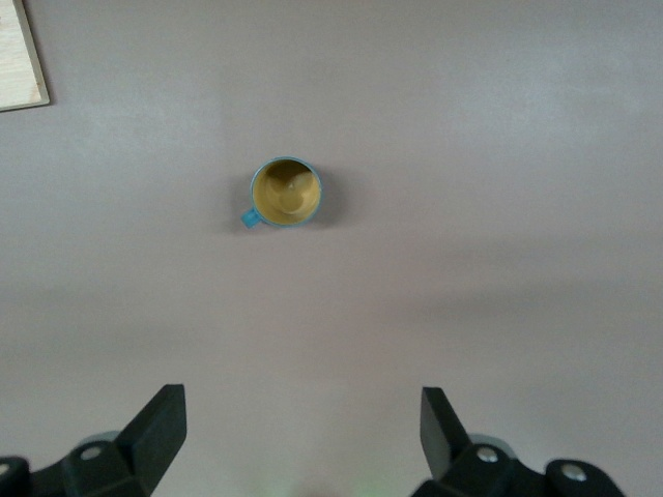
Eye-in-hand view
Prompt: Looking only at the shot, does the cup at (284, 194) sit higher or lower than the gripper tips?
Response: Higher

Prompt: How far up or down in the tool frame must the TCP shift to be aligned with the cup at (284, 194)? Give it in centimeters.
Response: Up: 9.1 centimeters

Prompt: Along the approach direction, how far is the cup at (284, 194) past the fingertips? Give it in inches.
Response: 15.9 inches

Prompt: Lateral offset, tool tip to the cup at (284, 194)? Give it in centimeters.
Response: Left: 5.4 centimeters

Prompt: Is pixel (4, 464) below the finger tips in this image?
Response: Yes

